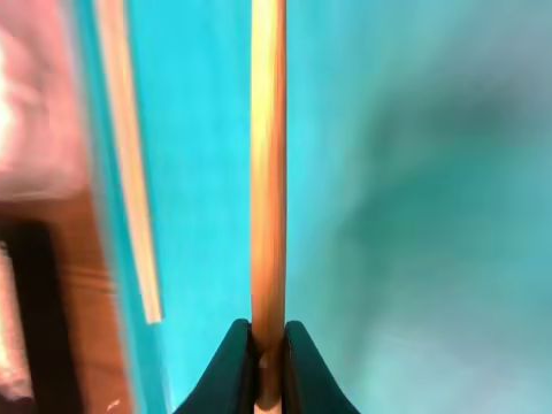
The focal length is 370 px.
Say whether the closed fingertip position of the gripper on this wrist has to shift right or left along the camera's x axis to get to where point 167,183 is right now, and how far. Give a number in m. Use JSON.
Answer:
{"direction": "left", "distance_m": 0.055}

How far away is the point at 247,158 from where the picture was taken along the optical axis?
0.174 meters

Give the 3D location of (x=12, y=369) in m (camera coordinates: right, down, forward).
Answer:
(-0.227, 0.140, 0.312)

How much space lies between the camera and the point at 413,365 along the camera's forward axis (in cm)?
15.9

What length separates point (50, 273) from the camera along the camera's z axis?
257 mm

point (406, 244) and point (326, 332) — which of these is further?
point (326, 332)

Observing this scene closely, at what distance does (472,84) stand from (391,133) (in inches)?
1.23

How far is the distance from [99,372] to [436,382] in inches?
8.83

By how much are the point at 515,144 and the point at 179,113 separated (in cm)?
14.4

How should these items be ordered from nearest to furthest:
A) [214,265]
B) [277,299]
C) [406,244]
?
[277,299]
[406,244]
[214,265]

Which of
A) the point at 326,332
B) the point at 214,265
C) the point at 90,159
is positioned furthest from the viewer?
the point at 90,159

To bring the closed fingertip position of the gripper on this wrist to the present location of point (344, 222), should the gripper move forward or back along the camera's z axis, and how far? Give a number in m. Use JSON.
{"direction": "forward", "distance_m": 0.065}

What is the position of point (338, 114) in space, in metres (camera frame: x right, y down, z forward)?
(0.025, -0.038, 0.152)

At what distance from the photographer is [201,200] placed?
0.190m

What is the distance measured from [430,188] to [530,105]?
41 mm

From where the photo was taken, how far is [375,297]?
0.160 meters

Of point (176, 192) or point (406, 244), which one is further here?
point (176, 192)

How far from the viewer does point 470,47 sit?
0.420 feet

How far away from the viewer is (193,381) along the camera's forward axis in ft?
0.719

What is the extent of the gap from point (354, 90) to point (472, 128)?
0.045 meters

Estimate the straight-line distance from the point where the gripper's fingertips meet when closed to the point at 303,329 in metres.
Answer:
0.012

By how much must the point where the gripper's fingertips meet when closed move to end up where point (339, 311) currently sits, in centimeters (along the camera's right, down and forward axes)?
(3.1, 1.2, 7.4)

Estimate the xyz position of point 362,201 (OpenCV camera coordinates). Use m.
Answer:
(0.036, -0.002, 0.155)

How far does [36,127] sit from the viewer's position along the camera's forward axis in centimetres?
22.3

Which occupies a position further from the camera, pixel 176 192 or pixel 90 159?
pixel 90 159

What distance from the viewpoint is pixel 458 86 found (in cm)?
13.2

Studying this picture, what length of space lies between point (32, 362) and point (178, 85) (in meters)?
0.234
